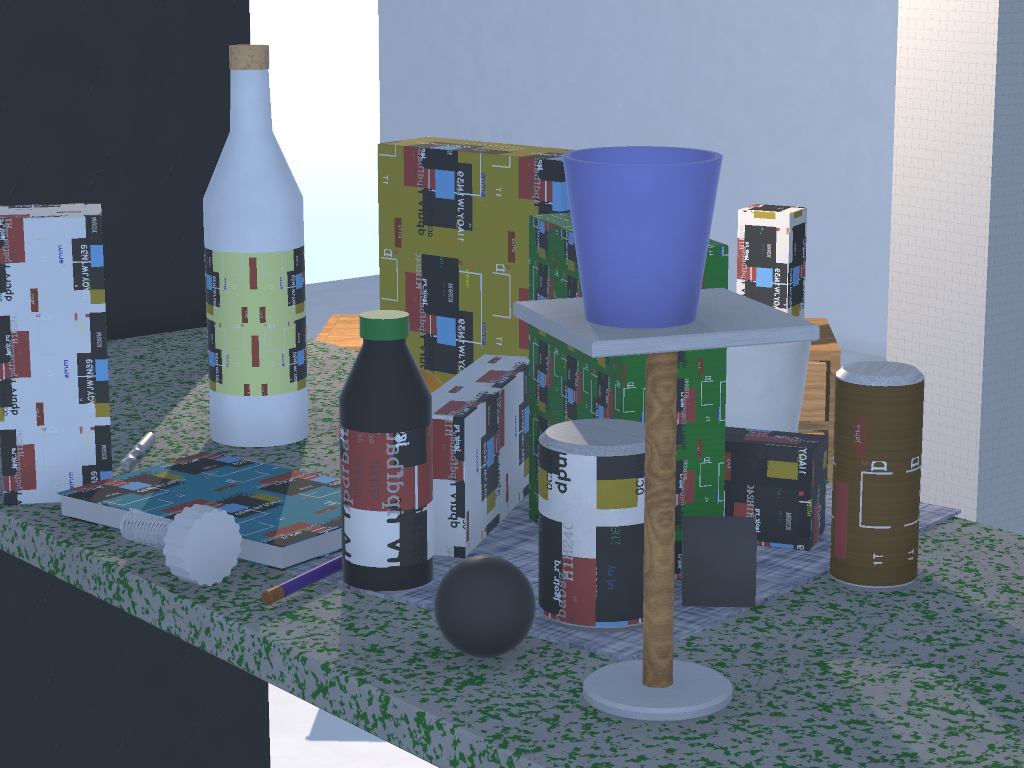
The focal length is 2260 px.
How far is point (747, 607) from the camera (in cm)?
134.0
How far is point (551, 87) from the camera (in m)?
6.577
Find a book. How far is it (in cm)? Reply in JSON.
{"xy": [249, 490], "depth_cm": 153.3}
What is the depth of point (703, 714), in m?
1.165
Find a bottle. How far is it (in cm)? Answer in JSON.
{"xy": [255, 273], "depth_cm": 169.6}
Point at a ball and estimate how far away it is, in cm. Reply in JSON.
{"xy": [484, 606], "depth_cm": 122.9}
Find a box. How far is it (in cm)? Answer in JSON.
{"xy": [52, 352], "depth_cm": 154.9}
